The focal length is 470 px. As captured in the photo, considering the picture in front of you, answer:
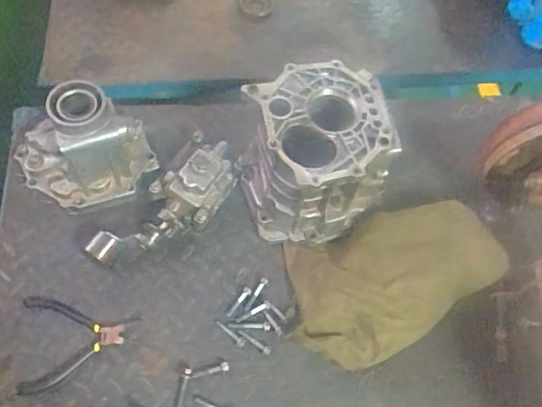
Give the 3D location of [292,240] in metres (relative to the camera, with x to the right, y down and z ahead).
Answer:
(0.031, 0.054, 0.691)

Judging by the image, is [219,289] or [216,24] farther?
[216,24]

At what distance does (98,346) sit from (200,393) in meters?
0.14

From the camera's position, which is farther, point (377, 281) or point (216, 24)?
point (216, 24)

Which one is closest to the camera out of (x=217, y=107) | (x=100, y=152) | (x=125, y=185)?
(x=100, y=152)

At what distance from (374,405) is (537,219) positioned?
14.55 inches

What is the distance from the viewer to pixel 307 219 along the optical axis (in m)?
0.67

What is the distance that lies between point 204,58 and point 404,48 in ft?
1.17

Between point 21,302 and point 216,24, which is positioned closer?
point 21,302

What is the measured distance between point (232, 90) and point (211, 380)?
460 millimetres

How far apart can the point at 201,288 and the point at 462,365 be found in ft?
1.21

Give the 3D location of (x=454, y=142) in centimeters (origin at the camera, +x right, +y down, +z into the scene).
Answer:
(30.4, -10.1, 78.2)

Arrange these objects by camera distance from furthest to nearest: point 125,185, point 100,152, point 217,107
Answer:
point 217,107, point 125,185, point 100,152

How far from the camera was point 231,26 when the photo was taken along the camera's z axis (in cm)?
83.8

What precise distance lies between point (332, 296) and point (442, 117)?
378 mm

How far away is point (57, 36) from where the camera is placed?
2.643 feet

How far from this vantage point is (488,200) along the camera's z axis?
2.319ft

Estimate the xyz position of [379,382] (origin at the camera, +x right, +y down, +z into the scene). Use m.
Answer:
(0.142, 0.235, 0.624)

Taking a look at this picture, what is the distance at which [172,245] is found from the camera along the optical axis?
27.17 inches

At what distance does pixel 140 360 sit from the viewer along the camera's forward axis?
24.42 inches

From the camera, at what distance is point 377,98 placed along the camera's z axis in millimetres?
606

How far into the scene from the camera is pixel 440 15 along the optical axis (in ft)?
2.83

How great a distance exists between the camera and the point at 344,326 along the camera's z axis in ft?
2.06
